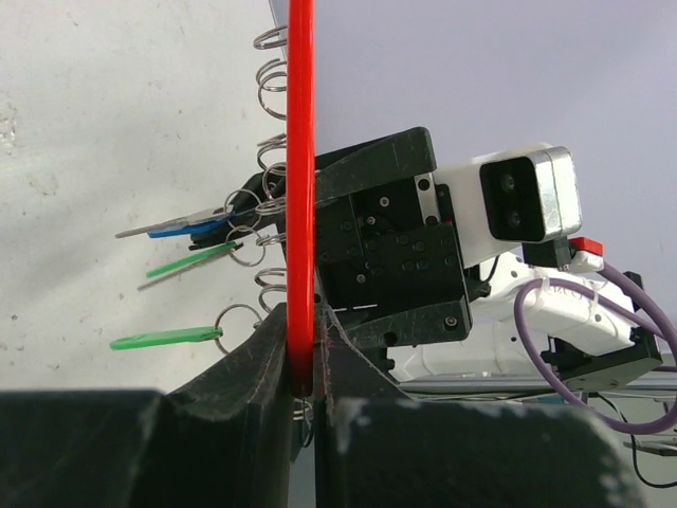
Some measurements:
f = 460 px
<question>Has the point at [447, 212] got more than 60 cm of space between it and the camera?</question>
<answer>No</answer>
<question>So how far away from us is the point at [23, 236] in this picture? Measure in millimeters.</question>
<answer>324 mm</answer>
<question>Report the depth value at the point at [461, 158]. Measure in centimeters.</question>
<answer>80.7 cm</answer>
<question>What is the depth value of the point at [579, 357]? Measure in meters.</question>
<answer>0.474 m</answer>
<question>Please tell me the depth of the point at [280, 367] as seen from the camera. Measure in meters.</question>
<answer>0.094 m</answer>
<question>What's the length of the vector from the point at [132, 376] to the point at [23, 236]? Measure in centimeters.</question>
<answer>15.0 cm</answer>
